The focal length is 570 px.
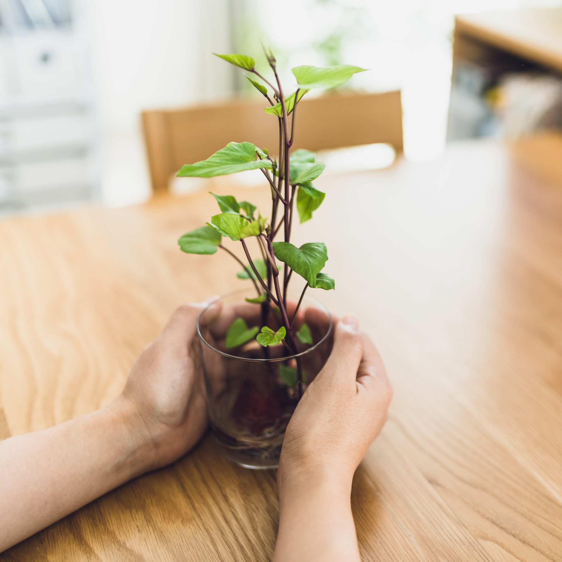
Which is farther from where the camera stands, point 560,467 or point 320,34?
point 320,34

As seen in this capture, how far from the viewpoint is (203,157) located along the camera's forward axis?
3.81 ft

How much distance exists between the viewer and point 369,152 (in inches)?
136

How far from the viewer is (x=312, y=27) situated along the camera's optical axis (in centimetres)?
293

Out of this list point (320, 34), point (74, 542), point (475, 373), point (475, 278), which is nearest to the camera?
point (74, 542)

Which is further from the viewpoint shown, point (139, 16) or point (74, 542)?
point (139, 16)

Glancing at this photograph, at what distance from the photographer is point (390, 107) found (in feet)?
4.09

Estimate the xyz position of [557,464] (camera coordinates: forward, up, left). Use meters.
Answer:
(0.55, -0.18, -0.27)

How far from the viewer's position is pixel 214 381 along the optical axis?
0.53 meters

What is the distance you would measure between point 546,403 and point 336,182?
24.5 inches

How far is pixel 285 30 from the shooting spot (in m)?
3.00

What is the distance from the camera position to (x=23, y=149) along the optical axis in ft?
8.01

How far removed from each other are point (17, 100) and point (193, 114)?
1.59 meters

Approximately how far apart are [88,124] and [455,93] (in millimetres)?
1534

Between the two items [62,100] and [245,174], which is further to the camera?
[245,174]

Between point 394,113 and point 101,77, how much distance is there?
7.34 feet

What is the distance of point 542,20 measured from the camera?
73.4 inches

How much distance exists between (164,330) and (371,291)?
348mm

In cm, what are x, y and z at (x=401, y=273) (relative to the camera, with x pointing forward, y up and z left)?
(86, 1, -18)

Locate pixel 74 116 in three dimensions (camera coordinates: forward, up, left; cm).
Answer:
(247, 71, 89)

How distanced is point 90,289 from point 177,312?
0.99 feet

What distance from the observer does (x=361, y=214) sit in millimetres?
1015

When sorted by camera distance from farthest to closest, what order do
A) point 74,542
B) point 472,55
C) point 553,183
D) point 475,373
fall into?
point 472,55
point 553,183
point 475,373
point 74,542
